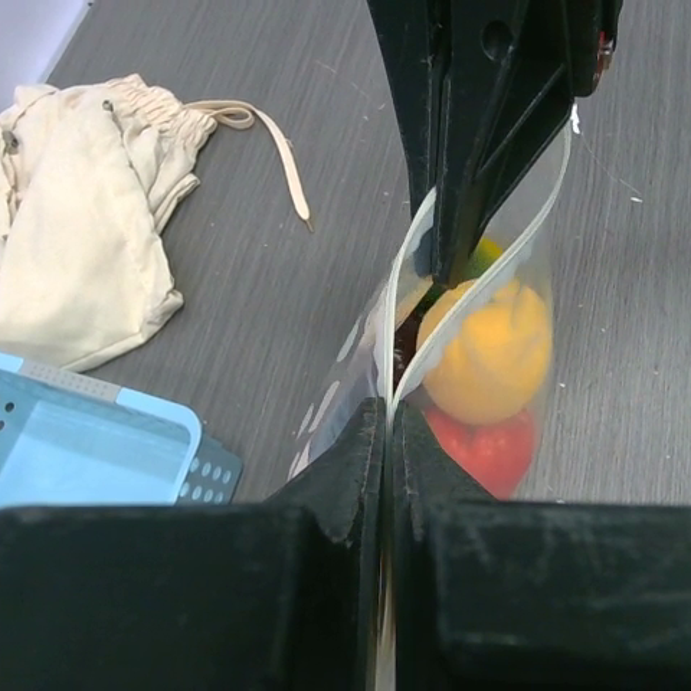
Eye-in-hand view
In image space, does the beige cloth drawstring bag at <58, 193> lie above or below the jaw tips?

above

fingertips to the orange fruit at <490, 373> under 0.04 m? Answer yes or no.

no

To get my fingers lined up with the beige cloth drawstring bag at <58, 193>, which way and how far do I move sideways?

0.270 m left

